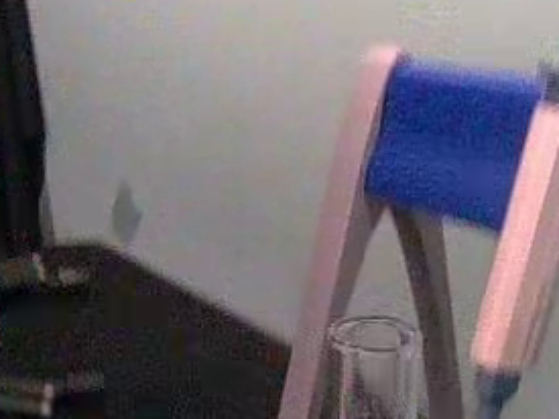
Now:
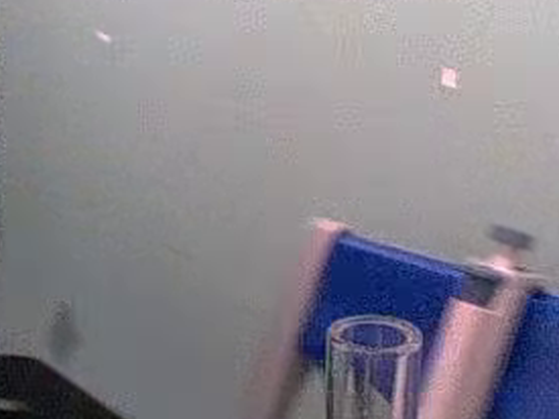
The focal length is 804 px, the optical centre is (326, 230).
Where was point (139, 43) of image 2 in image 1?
out of view
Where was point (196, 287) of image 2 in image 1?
[249, 149]
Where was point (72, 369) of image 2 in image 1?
[135, 247]
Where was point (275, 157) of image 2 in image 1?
out of view
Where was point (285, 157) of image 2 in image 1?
out of view
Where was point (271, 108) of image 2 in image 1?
out of view
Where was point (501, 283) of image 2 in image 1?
out of view
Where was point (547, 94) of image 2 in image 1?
out of view
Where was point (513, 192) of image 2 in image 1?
out of view
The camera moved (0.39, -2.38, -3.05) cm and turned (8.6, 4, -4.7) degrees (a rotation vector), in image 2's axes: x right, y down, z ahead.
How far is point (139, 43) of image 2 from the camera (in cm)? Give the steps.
In image 1: out of view, so can't triangulate
Estimated depth ≈ 76.2 cm
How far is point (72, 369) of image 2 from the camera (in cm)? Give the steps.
In image 1: (135, 247)
Lens distortion: small
Without the rotation = (135, 247) rotated by (-8.6, -4, 4.7) degrees = (66, 352)
Disparity in y = 352 − 369 = -17 px
Pixels from centre = 352 − 230 = 122 px
Depth = (focal length × move down − pixels from centre × move ahead) ÷ disparity = (804 × (-2.38) − 122 × (-3.05)) ÷ (-17) = (-1913.52 − (-372.1)) ÷ (-17) = -1541.42 ÷ (-17) = 90.7 cm
